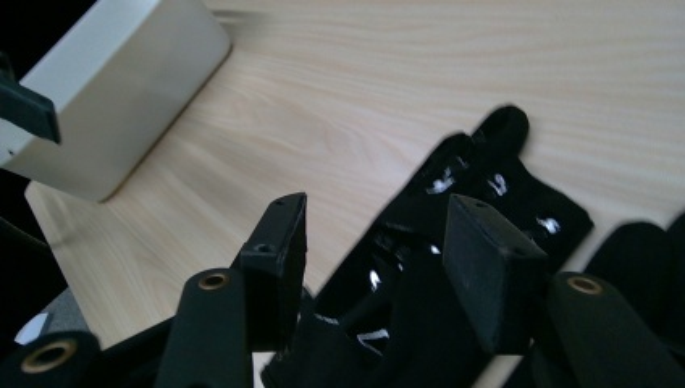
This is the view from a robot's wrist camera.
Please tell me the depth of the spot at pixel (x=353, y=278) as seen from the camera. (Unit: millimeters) About 210 millimeters
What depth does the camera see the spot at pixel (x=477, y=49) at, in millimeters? About 261 millimeters
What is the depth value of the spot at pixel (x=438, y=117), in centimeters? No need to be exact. About 25 centimeters
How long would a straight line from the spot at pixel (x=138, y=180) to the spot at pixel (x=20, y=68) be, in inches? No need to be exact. About 16 inches
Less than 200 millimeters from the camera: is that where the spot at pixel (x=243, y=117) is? No
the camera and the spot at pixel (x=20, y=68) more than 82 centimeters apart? No
